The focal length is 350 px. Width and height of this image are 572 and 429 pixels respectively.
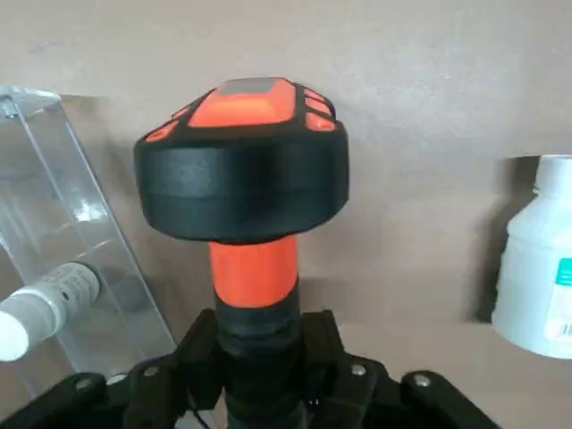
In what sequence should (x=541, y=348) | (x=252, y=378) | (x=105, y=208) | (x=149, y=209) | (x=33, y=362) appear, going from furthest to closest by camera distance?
(x=33, y=362), (x=105, y=208), (x=541, y=348), (x=252, y=378), (x=149, y=209)

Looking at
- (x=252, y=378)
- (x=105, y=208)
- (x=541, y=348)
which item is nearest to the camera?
(x=252, y=378)

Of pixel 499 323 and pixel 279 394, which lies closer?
pixel 279 394

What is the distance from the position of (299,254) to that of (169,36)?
0.458 feet

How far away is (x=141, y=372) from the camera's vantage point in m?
0.101

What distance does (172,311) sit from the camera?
0.222m

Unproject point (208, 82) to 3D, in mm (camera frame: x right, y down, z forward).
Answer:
(-43, -73, 185)

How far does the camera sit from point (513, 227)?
0.594 feet

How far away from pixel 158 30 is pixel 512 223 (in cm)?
21.3

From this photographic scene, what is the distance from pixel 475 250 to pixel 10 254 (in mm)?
286

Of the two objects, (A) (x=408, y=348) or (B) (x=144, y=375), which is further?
(A) (x=408, y=348)

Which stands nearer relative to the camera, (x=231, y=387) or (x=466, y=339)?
(x=231, y=387)

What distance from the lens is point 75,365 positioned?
0.770ft

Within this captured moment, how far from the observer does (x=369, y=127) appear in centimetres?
18.9

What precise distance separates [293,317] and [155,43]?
15.9 cm

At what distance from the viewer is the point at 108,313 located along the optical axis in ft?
0.733

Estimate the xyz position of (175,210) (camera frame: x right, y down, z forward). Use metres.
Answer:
(-0.026, -0.002, 0.081)

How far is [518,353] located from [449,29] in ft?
0.662

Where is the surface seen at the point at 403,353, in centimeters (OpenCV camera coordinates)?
(7.5, 8.9, 22.5)

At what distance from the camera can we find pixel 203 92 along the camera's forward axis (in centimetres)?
18.6

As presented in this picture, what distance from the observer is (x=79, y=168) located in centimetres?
19.9

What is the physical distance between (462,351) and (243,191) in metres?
0.212

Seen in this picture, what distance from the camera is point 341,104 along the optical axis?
18.6cm
